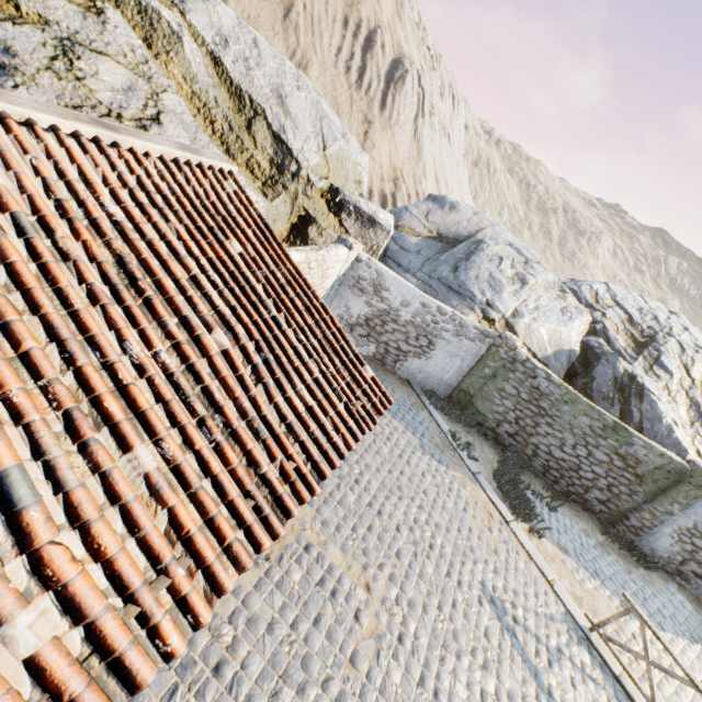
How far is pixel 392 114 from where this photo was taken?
32062 mm

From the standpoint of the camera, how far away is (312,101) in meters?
12.1

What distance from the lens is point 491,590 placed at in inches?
283

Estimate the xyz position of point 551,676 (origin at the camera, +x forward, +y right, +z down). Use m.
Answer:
(6.33, 3.61, 5.86)

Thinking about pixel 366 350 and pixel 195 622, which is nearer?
pixel 195 622

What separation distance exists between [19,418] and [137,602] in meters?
1.24

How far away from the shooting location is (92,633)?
1756 mm

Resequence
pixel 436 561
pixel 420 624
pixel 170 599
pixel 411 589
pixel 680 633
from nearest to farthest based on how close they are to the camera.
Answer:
pixel 170 599, pixel 420 624, pixel 411 589, pixel 436 561, pixel 680 633

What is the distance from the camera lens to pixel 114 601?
1.90 metres

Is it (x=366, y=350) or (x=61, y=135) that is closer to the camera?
(x=61, y=135)

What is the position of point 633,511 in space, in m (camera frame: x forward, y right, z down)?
(10.70, 8.61, 4.90)

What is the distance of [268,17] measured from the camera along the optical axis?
26.7 meters

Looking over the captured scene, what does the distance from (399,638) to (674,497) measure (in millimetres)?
9606

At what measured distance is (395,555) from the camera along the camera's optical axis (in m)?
6.75

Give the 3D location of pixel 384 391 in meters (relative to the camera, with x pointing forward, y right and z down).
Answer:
(4.99, 0.48, 0.57)

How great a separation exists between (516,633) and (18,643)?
7995 mm

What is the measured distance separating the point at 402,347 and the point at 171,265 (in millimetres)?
9485

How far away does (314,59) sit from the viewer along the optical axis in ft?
93.1

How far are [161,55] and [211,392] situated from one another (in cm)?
1098

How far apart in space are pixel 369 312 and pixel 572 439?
24.9 feet

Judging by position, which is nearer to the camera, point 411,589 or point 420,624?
point 420,624

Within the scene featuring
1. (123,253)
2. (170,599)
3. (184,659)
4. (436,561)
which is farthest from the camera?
(436,561)

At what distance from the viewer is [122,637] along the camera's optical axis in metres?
1.80
